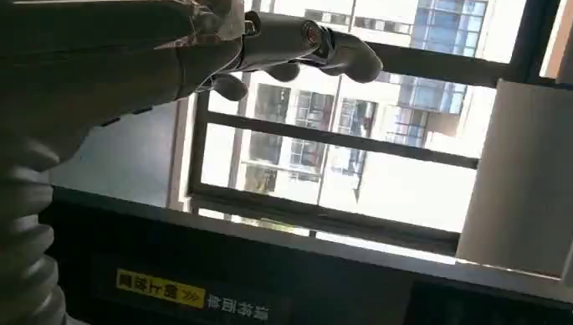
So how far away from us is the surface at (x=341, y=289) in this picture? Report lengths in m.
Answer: 0.312 m
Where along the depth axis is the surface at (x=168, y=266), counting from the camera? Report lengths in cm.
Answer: 34.1 cm
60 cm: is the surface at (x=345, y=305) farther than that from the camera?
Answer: no
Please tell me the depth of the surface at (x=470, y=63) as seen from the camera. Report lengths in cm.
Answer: 181.2 cm
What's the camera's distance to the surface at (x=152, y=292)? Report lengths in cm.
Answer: 34.7 cm
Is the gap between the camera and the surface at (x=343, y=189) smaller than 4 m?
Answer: yes
